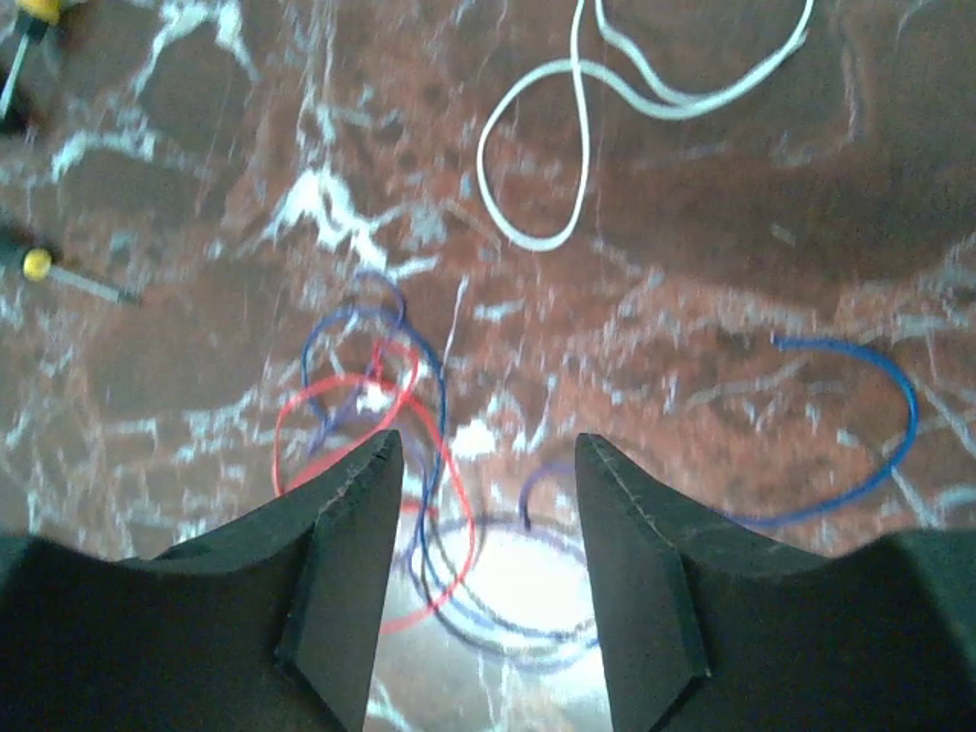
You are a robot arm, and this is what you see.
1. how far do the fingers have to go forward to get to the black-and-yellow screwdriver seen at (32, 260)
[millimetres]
The black-and-yellow screwdriver seen at (32, 260): 183 millimeters.
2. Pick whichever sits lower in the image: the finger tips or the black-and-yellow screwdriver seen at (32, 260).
The finger tips are lower in the image.
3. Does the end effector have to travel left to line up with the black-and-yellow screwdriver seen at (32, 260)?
Yes.
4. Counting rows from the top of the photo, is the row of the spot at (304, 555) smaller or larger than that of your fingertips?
The row number is larger for the spot at (304, 555).
